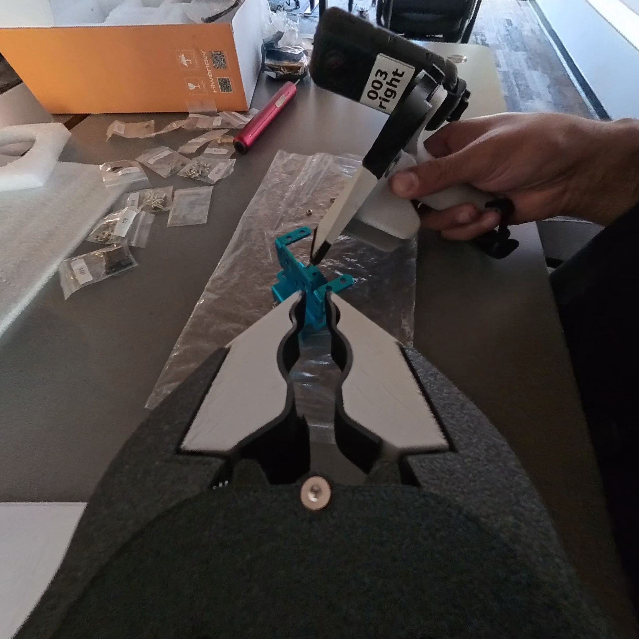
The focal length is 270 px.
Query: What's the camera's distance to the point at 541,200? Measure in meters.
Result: ~0.204 meters
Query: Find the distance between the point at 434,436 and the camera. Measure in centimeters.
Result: ~6.6 centimeters
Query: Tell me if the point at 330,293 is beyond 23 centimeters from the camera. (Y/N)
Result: N
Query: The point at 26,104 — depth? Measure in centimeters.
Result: ~39.8 centimeters
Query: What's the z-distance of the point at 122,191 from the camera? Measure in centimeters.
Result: ~29.2 centimeters
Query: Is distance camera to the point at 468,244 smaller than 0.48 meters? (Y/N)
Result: Y
